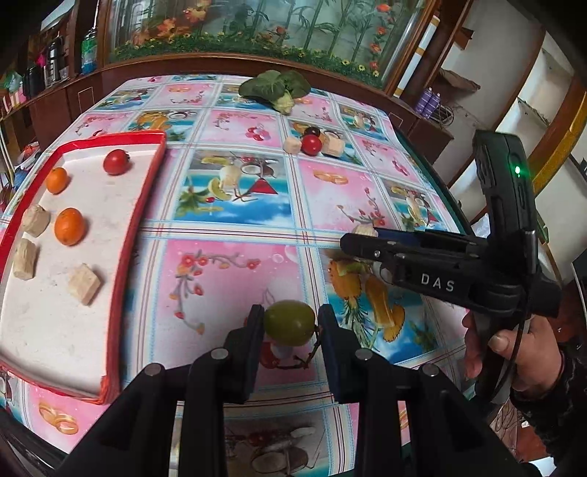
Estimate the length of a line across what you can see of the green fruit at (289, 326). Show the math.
Real span ≈ 2.4 cm
Endpoints: (289, 299), (289, 346)
Apparent span = 346 − 299 = 47 px
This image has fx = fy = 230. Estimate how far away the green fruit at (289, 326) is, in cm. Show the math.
Depth = focal length × real span / apparent span = 230 × 2.4 / 47 = 11.7 cm
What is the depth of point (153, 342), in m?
0.135
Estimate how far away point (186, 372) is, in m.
0.069
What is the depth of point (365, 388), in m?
0.061
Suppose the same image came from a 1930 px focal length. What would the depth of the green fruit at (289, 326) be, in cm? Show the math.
Depth = focal length × real span / apparent span = 1930 × 2.4 / 47 = 98.6 cm
